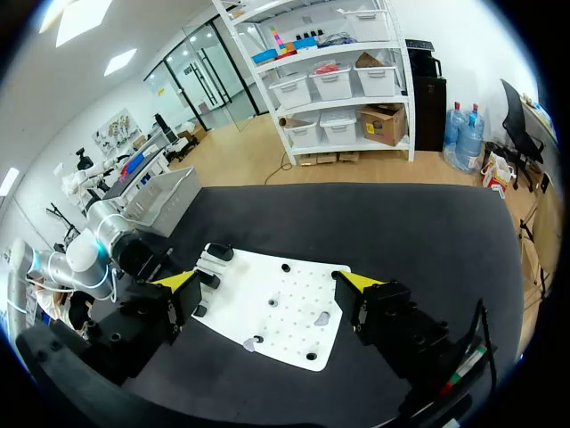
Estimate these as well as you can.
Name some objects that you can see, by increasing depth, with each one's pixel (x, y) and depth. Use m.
1. white perforated board: [291, 304], 0.246 m
2. gray plastic crate: [158, 208], 0.657 m
3. white storage bin: [376, 81], 0.926 m
4. white metal shelf: [358, 98], 1.094 m
5. white storage bin: [330, 86], 1.095 m
6. cardboard box: [386, 124], 1.140 m
7. white storage bin: [291, 91], 1.239 m
8. white storage bin: [338, 126], 1.355 m
9. white metal shelf: [362, 144], 1.408 m
10. white storage bin: [310, 135], 1.558 m
11. cardboard box: [344, 156], 1.583 m
12. cardboard box: [323, 158], 1.681 m
13. cardboard box: [306, 160], 1.782 m

